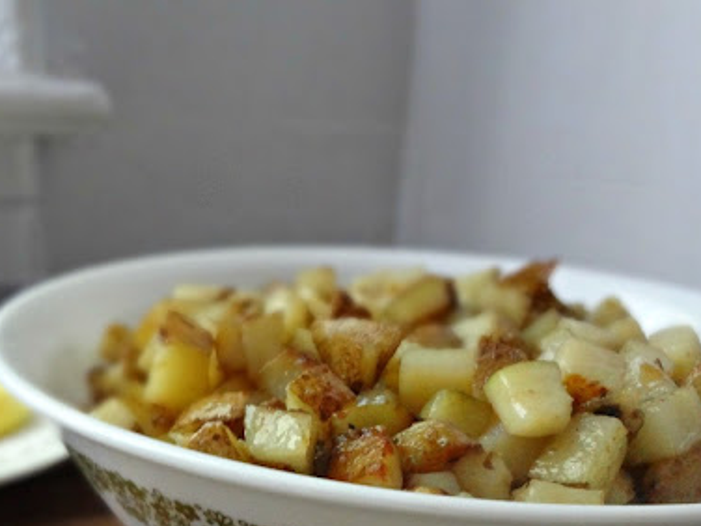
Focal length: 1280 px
| the diced potato at <584, 454> camera distance | 10.0 inches |
| point-to-point distance pixel <433, 405>–the skillet breakfast potatoes at <446, 390> | 0.2 inches |
| pixel <433, 405> distance from viewpoint | 10.9 inches |
| depth order pixel <554, 405> vs pixel <84, 340> - farther | Pixel <84, 340> |
| point-to-point distance pixel <554, 405>–the diced potato at <584, 454> | 0.4 inches |
